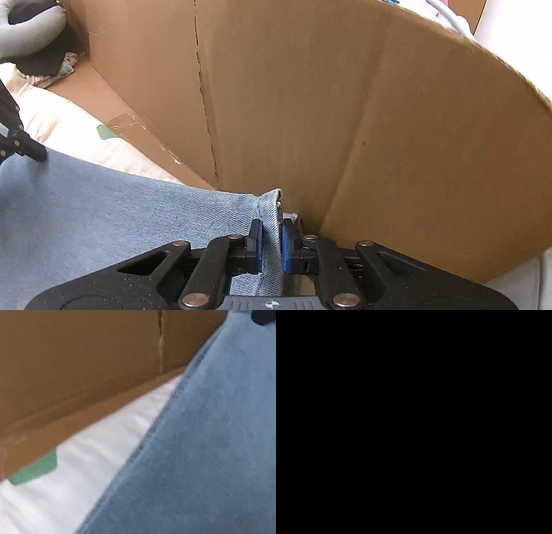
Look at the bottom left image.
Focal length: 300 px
Answer this for the image: the spot at (12, 465) closer to the camera than the jeans at (258, 490)? Return a boolean. false
What depth would a depth sensor at the camera report for the spot at (119, 350), in centimetres? approximately 25.3 cm
Where along the depth axis is the spot at (233, 478), counting from the camera, in centimetres? approximately 18.1 cm
From this vantage point, how far off is the spot at (269, 385), in centimetres? approximately 22.6 cm
I want to know how far the spot at (269, 385) is from the jeans at (258, 490). Measure in centimetres. approximately 9.4 cm
Determine whether the spot at (64, 352) or the spot at (133, 351) is closer to the camera. the spot at (64, 352)
